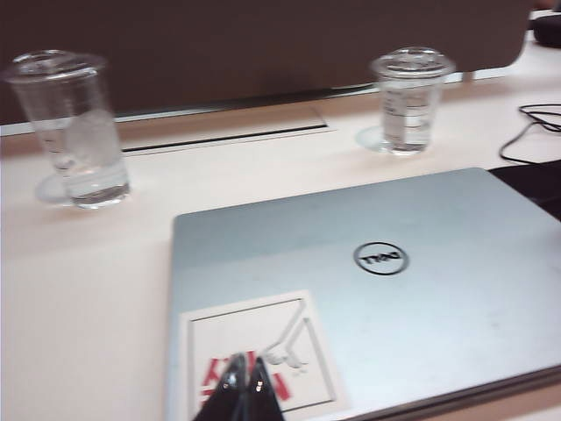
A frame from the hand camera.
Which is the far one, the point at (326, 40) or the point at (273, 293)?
The point at (326, 40)
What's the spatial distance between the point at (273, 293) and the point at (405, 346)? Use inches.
Approximately 3.9 inches
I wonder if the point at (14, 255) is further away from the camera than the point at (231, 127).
No
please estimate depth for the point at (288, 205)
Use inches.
Approximately 15.5 inches
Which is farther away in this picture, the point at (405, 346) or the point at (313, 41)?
The point at (313, 41)
